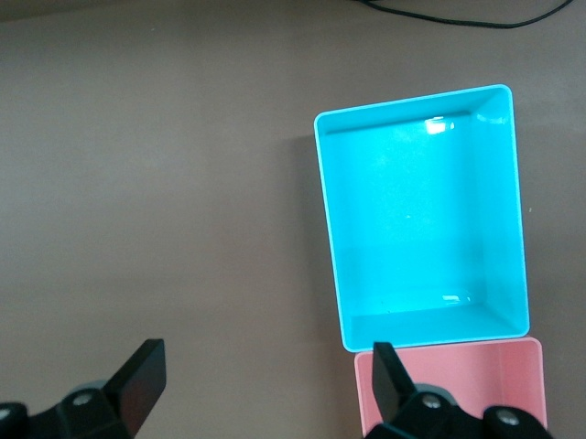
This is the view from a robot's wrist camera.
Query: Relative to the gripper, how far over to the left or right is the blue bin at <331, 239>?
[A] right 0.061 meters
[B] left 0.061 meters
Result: [A] right 0.061 meters
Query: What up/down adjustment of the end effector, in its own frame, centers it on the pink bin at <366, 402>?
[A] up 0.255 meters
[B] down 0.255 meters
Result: [B] down 0.255 meters
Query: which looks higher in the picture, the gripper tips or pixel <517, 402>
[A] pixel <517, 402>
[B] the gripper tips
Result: [B] the gripper tips
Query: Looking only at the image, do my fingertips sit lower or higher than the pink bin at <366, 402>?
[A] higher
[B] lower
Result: [A] higher
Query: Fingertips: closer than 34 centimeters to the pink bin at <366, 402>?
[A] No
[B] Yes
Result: [A] No
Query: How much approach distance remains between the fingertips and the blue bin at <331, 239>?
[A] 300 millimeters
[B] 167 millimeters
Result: [A] 300 millimeters
